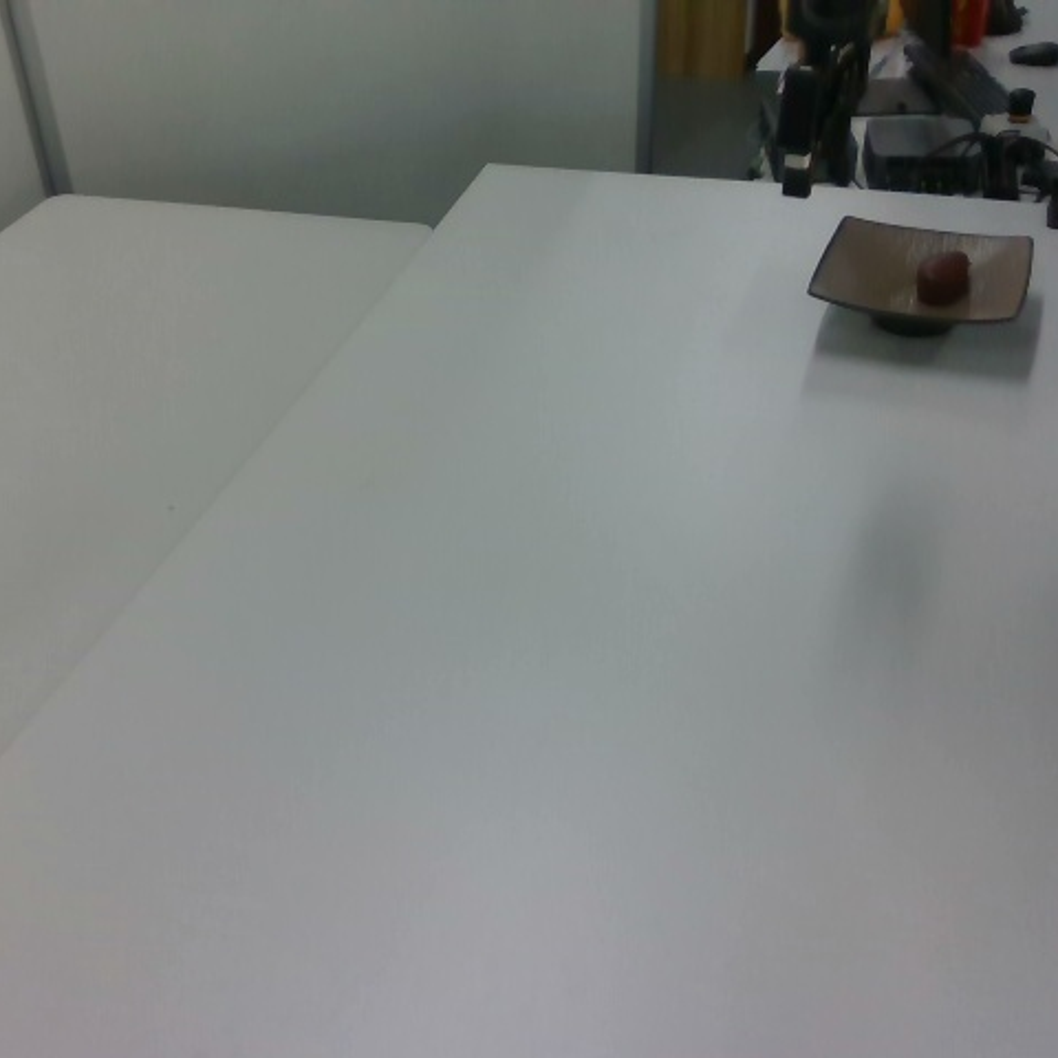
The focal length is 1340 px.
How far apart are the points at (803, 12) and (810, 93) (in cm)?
6.4
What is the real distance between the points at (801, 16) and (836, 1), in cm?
3.0
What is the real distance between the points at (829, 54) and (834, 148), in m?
0.127
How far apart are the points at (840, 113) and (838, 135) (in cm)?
1.8
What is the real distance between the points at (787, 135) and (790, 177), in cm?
4.0
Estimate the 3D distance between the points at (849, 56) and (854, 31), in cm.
5.3
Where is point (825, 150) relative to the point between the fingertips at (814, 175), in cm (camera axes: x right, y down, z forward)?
1.8, -2.8, 2.9
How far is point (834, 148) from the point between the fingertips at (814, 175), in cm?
4.4
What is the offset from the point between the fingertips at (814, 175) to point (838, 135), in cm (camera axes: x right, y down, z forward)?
2.5, -3.7, 1.6
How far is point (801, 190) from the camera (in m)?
1.059
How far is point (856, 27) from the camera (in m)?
1.000
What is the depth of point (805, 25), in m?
1.012
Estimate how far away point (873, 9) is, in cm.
99.6
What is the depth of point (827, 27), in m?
1.003
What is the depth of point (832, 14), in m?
0.997
